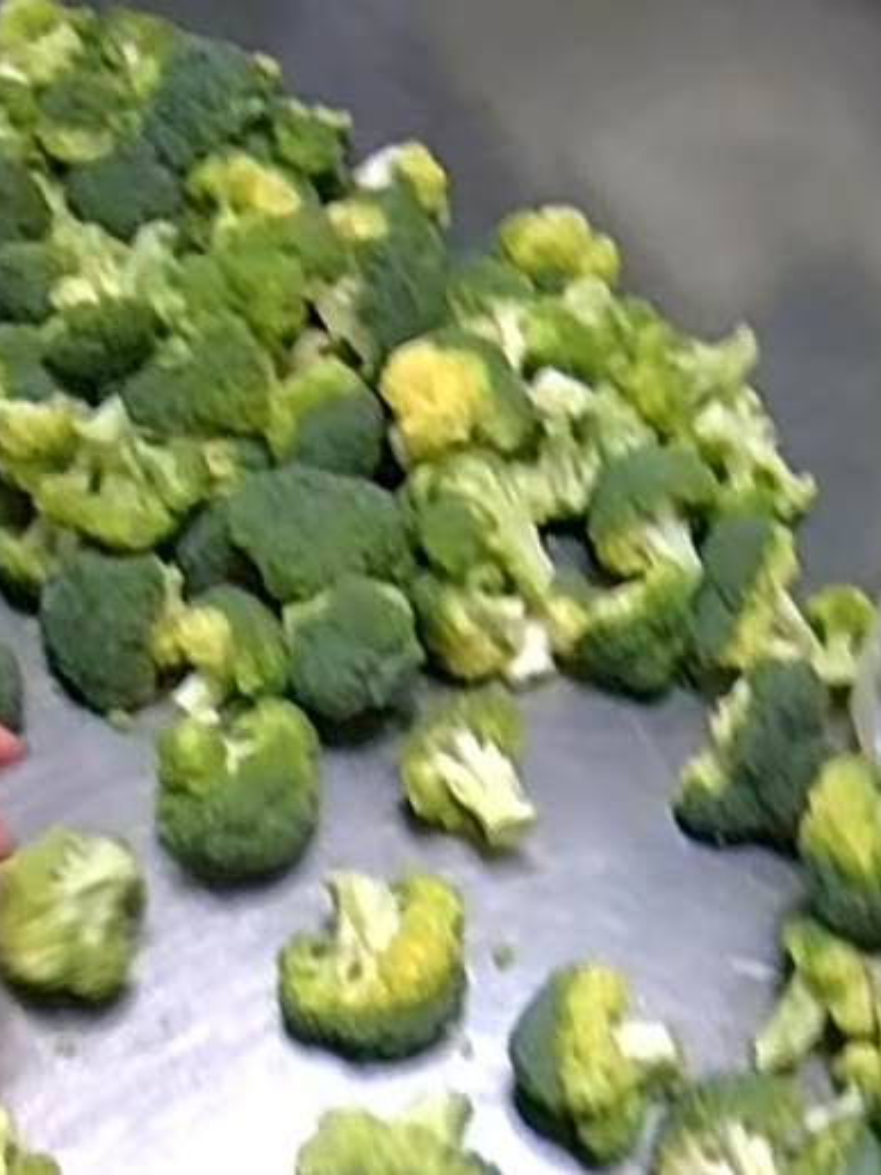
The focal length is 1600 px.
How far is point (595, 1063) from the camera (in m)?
0.460
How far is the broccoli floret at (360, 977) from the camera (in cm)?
50.4
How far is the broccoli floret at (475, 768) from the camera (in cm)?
54.4
